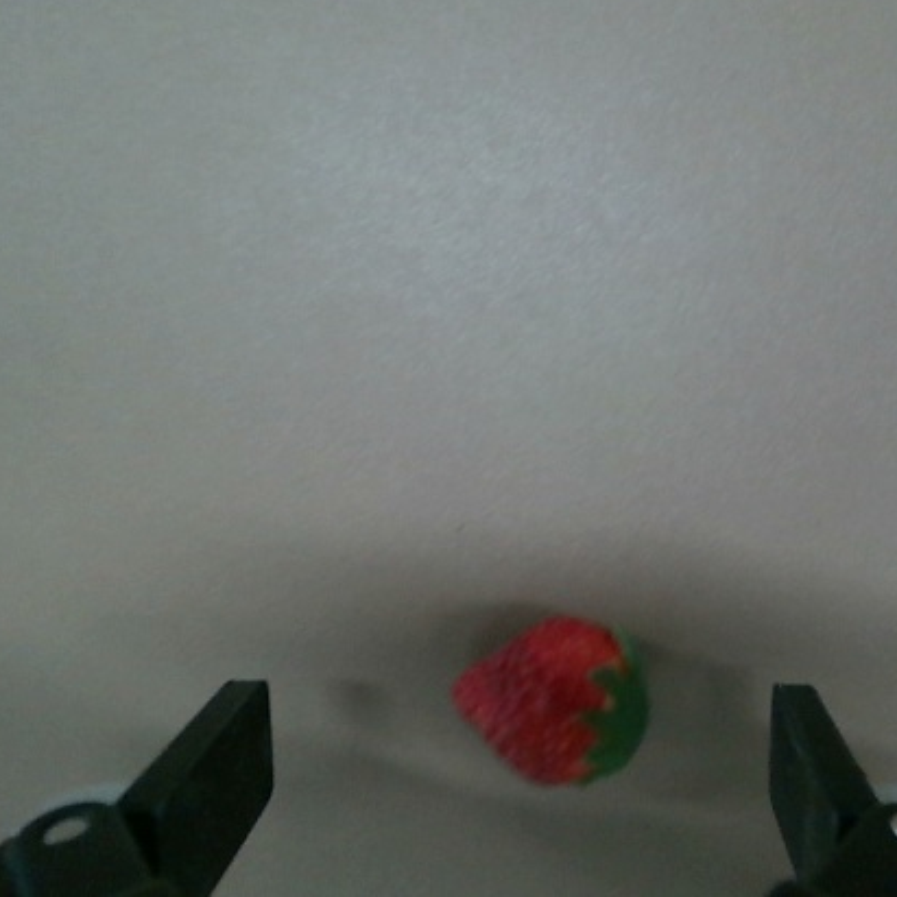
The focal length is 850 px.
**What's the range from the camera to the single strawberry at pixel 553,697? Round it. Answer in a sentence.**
The depth is 0.16 m.

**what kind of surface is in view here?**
It's a plain, light grey surface with a slight sheen and some soft shadows.

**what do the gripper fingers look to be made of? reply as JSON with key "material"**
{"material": "black plastic or rubber"}

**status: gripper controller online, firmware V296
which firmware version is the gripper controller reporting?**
It's reporting firmware V296.

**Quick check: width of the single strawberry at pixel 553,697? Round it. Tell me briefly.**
Around 0.03 m across.

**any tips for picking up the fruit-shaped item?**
Close the jaws slowly and grip it lightly around its widest part so it doesn't slip or get squashed.

